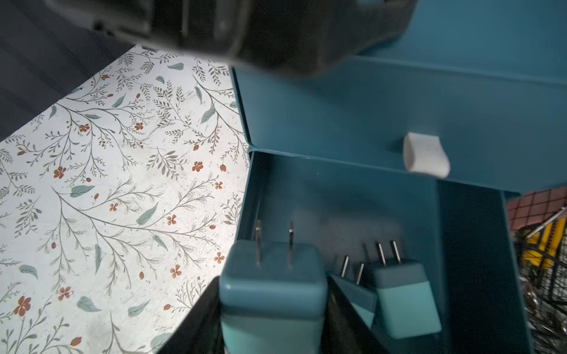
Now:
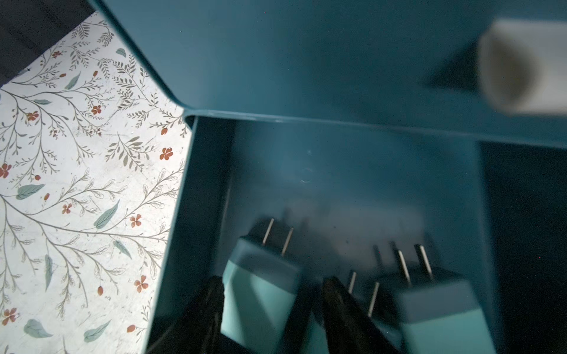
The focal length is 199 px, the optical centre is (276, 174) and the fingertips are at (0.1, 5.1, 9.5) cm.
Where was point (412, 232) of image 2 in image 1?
[390, 234]
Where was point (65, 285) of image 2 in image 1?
[112, 269]
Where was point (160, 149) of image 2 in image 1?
[192, 162]
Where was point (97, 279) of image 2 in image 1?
[139, 266]
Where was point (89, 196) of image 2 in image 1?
[133, 197]
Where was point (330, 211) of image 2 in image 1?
[332, 217]
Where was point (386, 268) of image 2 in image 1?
[370, 259]
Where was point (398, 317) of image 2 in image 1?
[375, 284]
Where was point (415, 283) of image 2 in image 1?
[389, 264]
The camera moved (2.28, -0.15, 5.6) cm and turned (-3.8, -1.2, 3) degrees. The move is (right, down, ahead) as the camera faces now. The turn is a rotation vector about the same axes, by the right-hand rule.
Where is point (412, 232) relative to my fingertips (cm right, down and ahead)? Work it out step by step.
In image 1: (390, 234)
Lens distortion: small, but non-square pixels can throw off triangulation
Depth ≈ 13.0 cm
Right of the camera ≈ 9.0 cm
Down from the camera ≈ 3.6 cm
Offset = (right, down, depth) - fingertips = (9.0, 3.6, 13.0) - (0.1, 5.1, 9.5) = (8.9, -1.5, 3.5) cm
Between the fingers? no
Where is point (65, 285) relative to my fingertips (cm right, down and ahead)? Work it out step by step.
In image 1: (112, 269)
Lens distortion: small
Without the rotation = (112, 269) rotated by (3.8, 1.2, -3) degrees = (128, 260)
Disparity in x = 128 - 65 = 63 px
Pixels from centre = 128 - 276 = -148 px
Depth = (focal length * move right - pixels from centre * move ahead) / disparity = (199 * 2.28 - (-148) * 5.6) / 63 = (453.72 - (-828.8)) / 63 = 1282.52 / 63 = 20.4 cm
Right of the camera ≈ -21.7 cm
Down from the camera ≈ 10.8 cm
Offset = (right, down, depth) - fingertips = (-21.7, 10.8, 20.4) - (0.1, 5.1, 9.5) = (-21.8, 5.7, 10.9) cm
Between the fingers? no
